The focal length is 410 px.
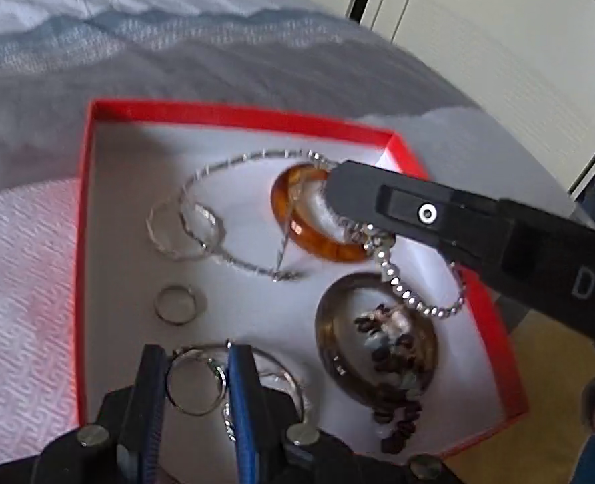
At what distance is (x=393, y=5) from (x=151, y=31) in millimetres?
1122

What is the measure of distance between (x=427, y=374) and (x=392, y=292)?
52 mm

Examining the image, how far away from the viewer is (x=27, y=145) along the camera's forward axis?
204 millimetres

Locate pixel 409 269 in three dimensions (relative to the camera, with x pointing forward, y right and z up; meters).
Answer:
(0.251, 0.071, -0.017)

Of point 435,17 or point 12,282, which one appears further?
point 435,17

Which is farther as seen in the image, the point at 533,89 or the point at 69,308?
the point at 533,89

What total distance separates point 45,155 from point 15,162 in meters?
0.019

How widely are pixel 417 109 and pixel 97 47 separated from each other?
321 mm

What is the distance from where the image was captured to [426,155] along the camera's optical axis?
34.1 cm

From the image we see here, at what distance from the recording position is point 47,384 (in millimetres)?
134

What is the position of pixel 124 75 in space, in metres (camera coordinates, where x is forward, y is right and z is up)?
(0.283, -0.130, 0.134)

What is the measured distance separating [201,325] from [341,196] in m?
0.091

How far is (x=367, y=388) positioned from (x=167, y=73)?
272 mm

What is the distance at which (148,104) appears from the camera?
0.671 ft

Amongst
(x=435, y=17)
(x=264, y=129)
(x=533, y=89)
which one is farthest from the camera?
(x=435, y=17)

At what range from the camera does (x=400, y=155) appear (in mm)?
275

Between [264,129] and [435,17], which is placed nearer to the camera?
[264,129]

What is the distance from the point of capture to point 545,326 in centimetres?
26.2

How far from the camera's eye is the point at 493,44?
3.235 ft

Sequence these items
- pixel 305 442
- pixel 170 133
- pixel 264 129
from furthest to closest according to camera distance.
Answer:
pixel 264 129
pixel 170 133
pixel 305 442

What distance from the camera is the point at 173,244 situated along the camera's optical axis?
0.650 feet

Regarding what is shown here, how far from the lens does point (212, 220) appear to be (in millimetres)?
215

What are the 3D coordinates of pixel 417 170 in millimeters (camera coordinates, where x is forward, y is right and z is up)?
(262, 82, 46)
